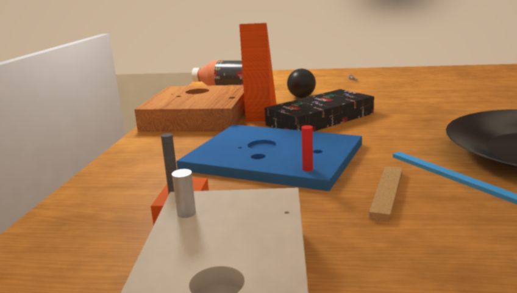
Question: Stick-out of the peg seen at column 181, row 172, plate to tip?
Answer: 0.037 m

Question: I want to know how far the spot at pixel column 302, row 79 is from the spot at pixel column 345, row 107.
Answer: 0.163 m

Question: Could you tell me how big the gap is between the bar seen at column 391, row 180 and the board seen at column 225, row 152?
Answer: 0.048 m

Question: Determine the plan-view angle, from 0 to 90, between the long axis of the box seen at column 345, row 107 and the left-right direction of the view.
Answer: 36°

